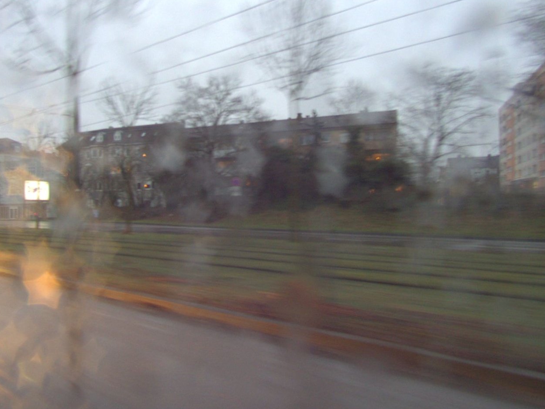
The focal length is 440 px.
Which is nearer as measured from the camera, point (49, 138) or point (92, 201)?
point (49, 138)

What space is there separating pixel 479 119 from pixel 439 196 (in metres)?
14.3

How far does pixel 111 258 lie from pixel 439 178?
21544 millimetres

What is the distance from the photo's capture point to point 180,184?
4193 centimetres

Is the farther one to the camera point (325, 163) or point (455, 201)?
point (325, 163)

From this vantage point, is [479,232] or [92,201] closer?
[479,232]

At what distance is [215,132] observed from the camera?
3887 cm

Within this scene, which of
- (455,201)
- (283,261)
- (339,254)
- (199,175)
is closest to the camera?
(283,261)

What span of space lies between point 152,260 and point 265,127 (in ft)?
95.9

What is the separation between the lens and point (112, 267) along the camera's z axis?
9.21m

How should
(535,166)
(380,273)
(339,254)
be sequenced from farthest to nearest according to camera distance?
(535,166), (339,254), (380,273)

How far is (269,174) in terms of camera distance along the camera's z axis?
3565cm

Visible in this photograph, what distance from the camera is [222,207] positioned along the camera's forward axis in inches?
1400

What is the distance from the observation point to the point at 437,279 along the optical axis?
838cm

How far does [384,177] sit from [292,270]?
21.7 metres

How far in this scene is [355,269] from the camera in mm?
9728

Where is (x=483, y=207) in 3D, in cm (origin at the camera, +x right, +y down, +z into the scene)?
(1109, 14, 2461)

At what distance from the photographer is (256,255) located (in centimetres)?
1260

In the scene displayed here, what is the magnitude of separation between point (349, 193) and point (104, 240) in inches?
688

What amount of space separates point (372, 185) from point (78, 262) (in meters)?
23.5

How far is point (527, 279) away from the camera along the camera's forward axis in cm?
845

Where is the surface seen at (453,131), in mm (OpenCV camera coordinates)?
(14047, -5553, 35948)

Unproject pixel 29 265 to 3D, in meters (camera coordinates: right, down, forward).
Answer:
(-5.59, 1.38, 9.51)
